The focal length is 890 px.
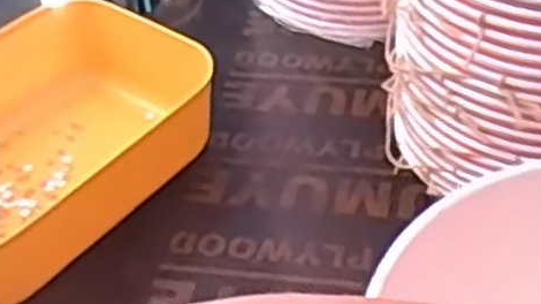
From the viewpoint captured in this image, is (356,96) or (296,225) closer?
(296,225)

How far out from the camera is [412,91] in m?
0.481

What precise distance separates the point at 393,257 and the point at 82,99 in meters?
0.332

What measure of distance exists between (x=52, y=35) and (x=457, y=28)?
0.872ft

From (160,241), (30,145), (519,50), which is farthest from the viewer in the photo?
(30,145)

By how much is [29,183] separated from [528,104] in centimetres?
29.0

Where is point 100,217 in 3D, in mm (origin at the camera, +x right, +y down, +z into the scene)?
(-90, 34, 482)

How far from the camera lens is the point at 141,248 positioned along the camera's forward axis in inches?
19.49

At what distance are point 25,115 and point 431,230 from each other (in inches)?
13.29

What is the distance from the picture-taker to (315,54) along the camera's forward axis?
0.606 meters

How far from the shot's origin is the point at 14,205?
51.8 centimetres

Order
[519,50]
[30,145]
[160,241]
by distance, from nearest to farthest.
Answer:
[519,50] → [160,241] → [30,145]

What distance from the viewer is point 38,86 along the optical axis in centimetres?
56.4

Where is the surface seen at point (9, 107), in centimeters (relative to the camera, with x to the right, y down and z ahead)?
(-16.2, -2.8, 55.8)

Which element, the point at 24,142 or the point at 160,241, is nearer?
the point at 160,241

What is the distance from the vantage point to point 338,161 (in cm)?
52.5

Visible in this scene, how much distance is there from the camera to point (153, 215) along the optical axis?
0.505 m

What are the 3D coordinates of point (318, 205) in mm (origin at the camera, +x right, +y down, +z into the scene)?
(27, 30, 505)

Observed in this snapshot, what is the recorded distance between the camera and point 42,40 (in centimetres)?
55.7

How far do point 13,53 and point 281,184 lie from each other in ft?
0.605

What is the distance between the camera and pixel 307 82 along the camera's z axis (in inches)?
22.98

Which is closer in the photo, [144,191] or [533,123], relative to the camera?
[533,123]
